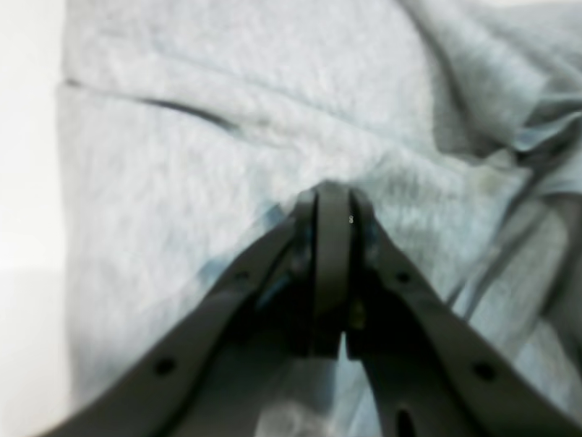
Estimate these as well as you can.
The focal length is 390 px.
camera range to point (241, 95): 12.9 centimetres
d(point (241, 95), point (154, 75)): 2.6 centimetres
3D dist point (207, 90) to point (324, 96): 3.7 centimetres
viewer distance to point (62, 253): 12.4 centimetres
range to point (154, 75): 12.6 centimetres
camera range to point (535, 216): 14.0 centimetres
